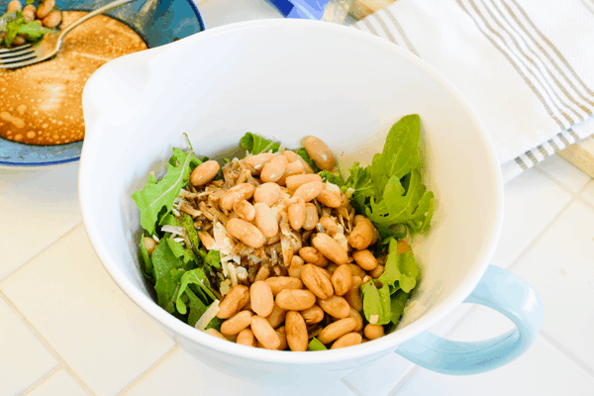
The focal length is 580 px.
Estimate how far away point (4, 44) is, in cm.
48.4
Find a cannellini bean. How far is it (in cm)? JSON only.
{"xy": [295, 299], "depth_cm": 32.9}
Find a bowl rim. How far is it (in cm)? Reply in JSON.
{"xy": [325, 354], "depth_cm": 25.7}
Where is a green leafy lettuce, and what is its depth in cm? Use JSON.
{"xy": [394, 183], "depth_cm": 34.4}
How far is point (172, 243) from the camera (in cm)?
34.6
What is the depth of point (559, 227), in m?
0.472
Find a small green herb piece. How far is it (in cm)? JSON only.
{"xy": [163, 190], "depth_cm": 35.2}
